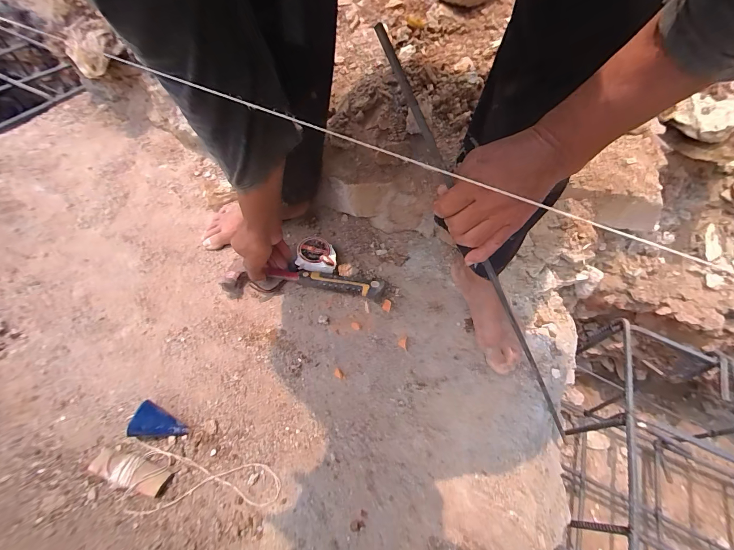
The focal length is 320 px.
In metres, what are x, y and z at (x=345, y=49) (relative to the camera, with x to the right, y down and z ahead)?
(-0.040, -0.422, 0.606)

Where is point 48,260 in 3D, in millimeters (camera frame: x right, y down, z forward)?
(-559, -25, 570)

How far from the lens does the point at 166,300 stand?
54.4 cm

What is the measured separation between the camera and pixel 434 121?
586 mm

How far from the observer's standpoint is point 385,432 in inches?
18.29

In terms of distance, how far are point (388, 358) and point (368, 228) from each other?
267 millimetres

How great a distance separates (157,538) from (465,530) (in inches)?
14.21

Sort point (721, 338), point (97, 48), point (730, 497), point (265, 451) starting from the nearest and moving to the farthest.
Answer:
1. point (265, 451)
2. point (97, 48)
3. point (721, 338)
4. point (730, 497)

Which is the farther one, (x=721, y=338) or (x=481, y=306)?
(x=721, y=338)

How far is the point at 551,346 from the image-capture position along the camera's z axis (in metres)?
0.578

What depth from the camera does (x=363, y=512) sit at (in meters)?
0.404

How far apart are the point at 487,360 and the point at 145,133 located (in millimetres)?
907

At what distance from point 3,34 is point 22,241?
1.051 metres

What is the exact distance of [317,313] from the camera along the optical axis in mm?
565

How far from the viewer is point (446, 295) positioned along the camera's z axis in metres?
0.613

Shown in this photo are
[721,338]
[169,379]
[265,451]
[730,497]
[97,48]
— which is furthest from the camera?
[730,497]

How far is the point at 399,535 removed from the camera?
0.396m

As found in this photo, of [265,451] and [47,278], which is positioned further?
[47,278]

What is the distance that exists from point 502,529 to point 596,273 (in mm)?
481

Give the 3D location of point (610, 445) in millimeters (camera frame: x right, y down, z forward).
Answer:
(767, 535, 1019)

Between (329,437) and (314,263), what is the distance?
0.928 feet

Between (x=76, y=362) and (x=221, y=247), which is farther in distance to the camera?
(x=221, y=247)

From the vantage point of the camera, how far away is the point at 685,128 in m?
0.613
